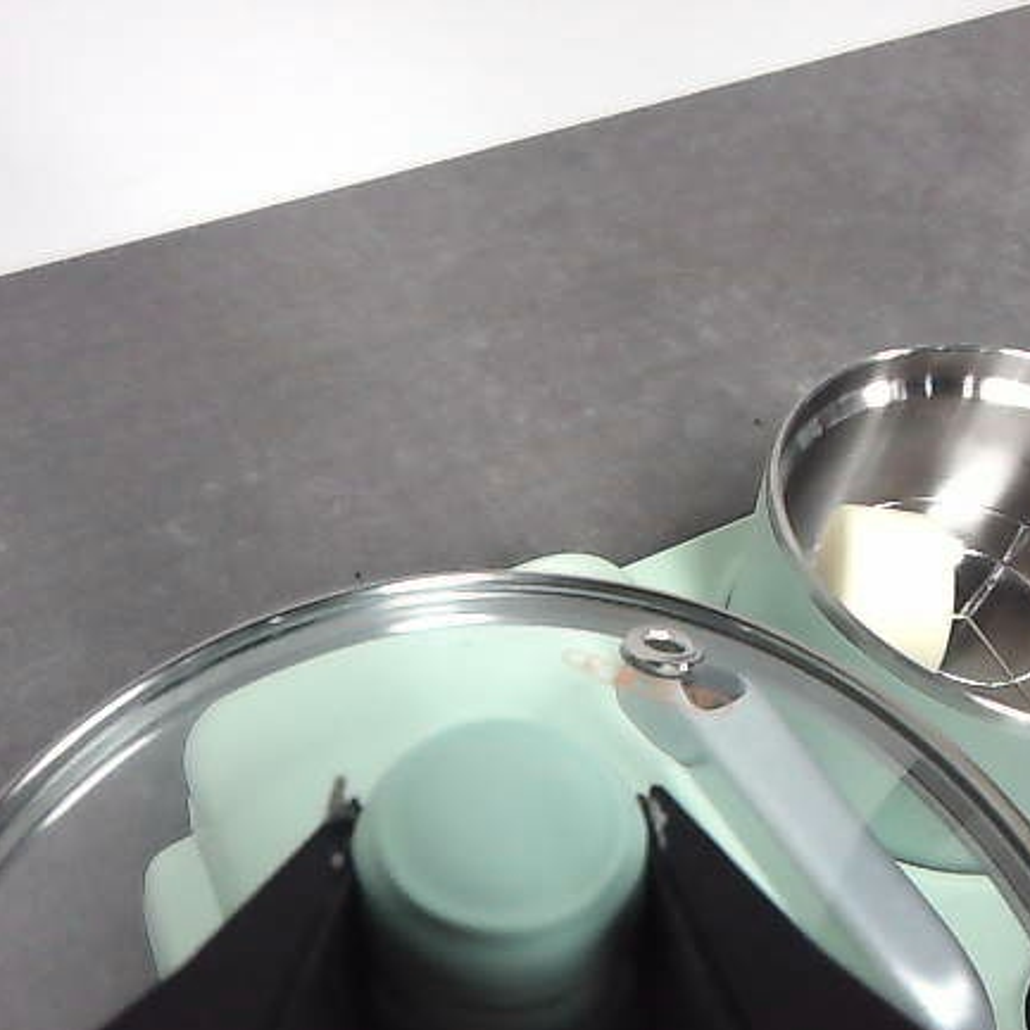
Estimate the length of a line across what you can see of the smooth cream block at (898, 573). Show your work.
True size ≈ 4.7 cm
Edges: (826, 525), (953, 610)
Size in pixels = √((953 - 826)² + (610 - 525)²) = 153 px
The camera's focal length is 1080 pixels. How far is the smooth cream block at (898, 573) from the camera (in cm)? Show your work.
Depth = focal length · true size / size in pixels = 1080 · 4.7 / 153 = 33.2 cm
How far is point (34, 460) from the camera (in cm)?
51.9
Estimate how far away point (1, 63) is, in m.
0.527
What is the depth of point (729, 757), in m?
0.189
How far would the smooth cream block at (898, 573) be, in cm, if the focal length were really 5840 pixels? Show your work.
Depth = focal length · true size / size in pixels = 5840 · 4.7 / 153 = 179.4 cm
